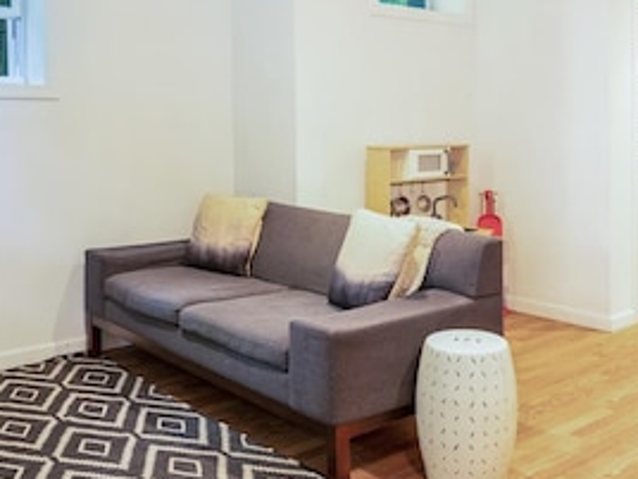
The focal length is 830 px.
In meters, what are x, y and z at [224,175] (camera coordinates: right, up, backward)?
(-0.58, 0.41, -5.20)

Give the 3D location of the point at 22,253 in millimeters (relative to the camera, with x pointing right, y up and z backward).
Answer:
(-1555, -60, -4483)

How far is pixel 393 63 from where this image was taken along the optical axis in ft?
16.9

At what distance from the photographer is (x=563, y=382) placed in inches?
165

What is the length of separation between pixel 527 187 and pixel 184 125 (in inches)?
89.8

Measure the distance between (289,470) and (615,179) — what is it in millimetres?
2853

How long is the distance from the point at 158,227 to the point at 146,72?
91 cm

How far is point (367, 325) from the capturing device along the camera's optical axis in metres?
3.11

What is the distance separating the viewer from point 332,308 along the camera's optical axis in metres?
3.71

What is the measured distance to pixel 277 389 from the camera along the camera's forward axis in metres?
3.32

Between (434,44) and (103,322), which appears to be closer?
(103,322)

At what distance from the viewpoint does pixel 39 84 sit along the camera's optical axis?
4401 mm

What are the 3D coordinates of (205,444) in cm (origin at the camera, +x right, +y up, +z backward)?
(-46, -83, -355)

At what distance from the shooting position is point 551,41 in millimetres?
5161

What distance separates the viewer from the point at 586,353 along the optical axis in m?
4.66

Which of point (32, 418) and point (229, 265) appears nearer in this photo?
point (32, 418)

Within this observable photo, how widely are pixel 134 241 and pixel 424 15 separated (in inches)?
91.7

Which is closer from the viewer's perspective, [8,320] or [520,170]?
[8,320]

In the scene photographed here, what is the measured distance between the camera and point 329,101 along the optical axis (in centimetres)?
483

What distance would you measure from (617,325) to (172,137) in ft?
9.67

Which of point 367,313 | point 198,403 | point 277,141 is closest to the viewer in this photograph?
point 367,313

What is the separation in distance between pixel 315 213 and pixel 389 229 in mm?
811

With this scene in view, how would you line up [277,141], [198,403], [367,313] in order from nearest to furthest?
1. [367,313]
2. [198,403]
3. [277,141]
